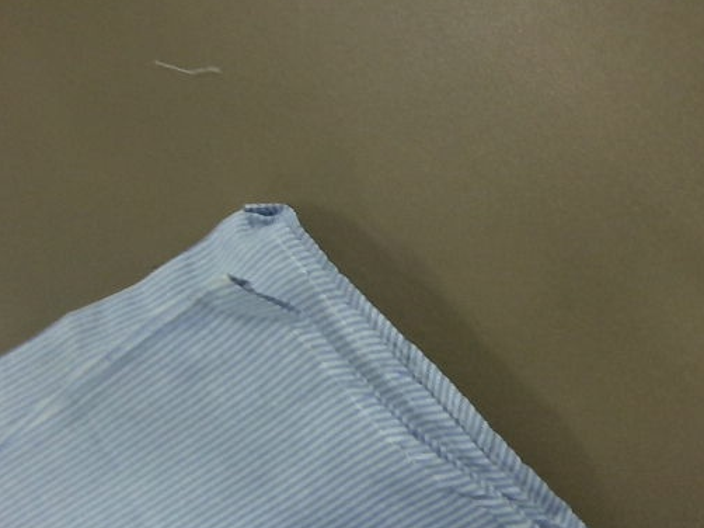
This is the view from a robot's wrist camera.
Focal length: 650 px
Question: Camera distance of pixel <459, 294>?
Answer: Pixel <459, 294> sits about 0.21 meters away.

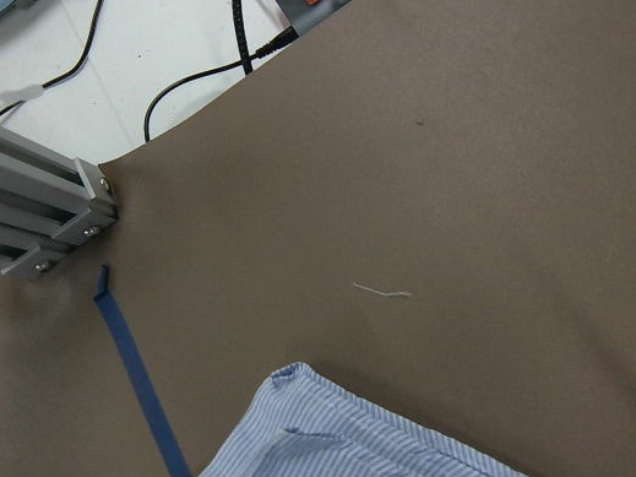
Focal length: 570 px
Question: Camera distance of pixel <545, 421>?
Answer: Pixel <545, 421> sits about 0.23 meters away.

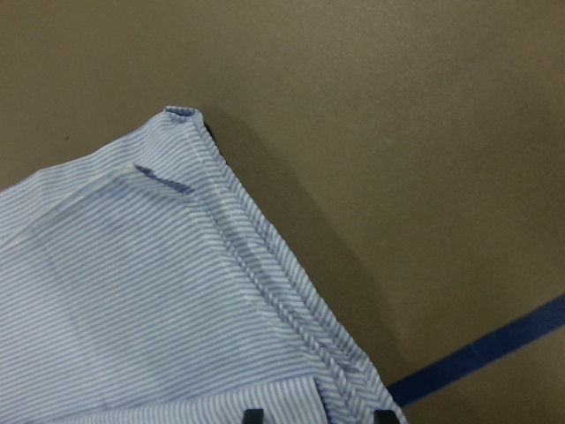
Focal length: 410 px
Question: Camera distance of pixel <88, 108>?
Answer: Pixel <88, 108> sits about 0.21 meters away.

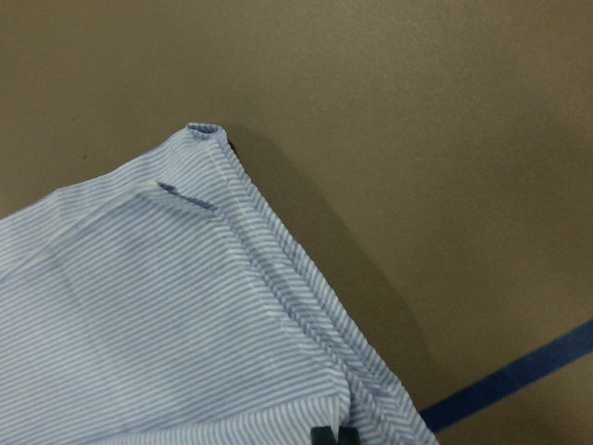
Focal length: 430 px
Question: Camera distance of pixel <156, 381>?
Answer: Pixel <156, 381> sits about 0.19 meters away.

